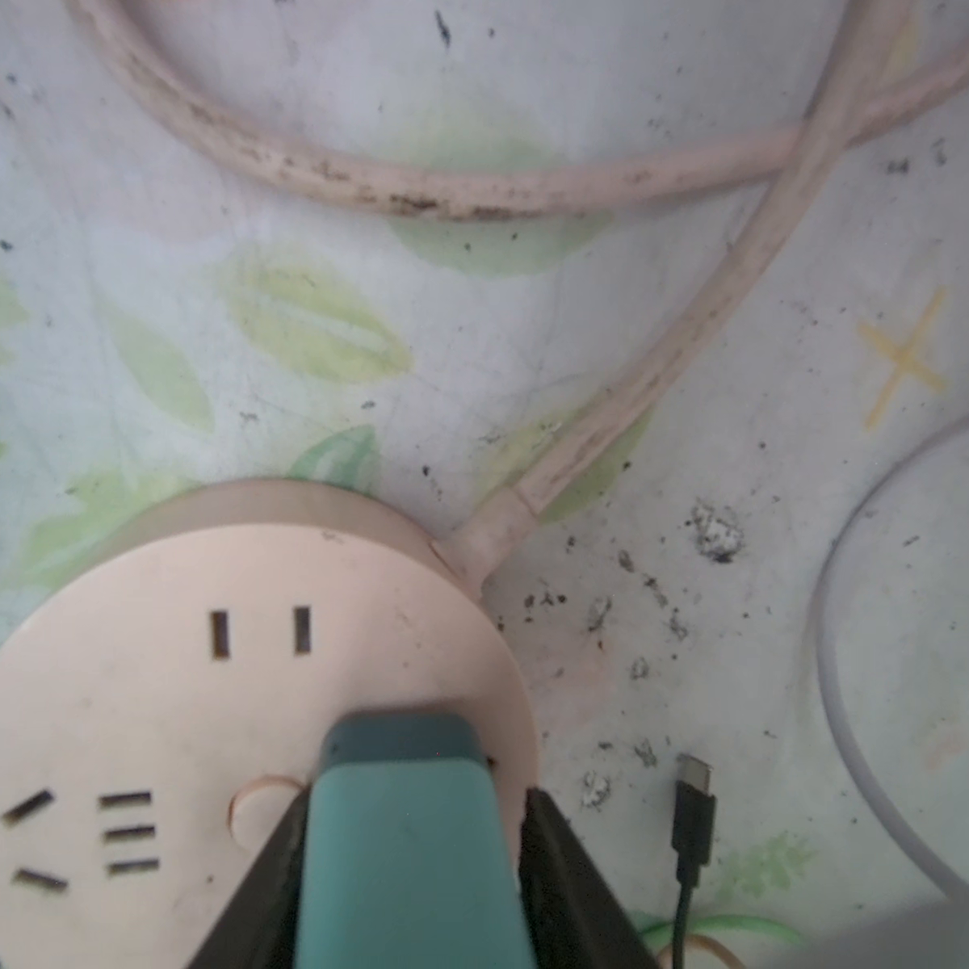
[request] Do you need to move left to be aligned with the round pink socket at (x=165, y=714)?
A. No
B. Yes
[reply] B. Yes
